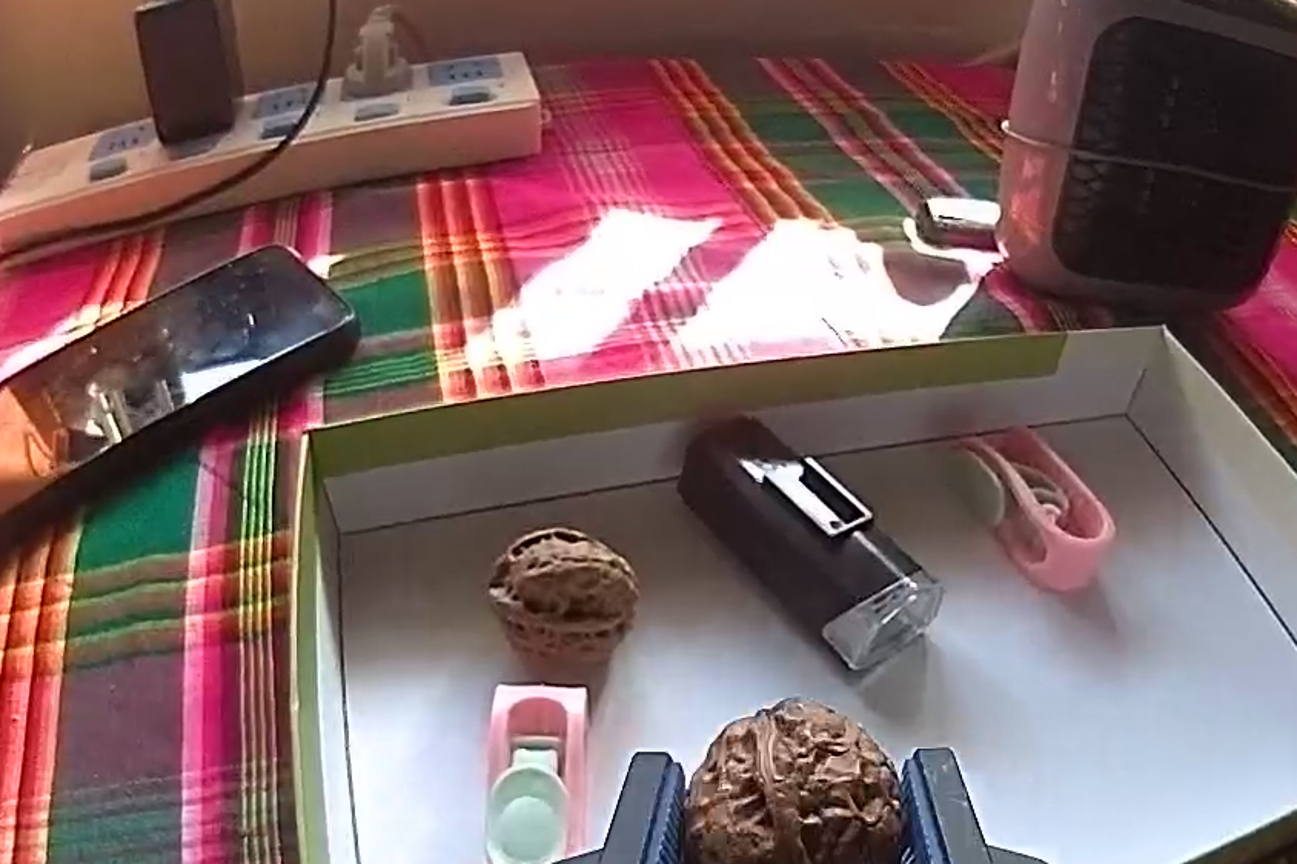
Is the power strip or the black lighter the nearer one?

the black lighter

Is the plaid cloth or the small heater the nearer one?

the plaid cloth

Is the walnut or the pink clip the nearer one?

the walnut

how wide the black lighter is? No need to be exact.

30 millimeters

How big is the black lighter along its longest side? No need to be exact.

72 millimeters

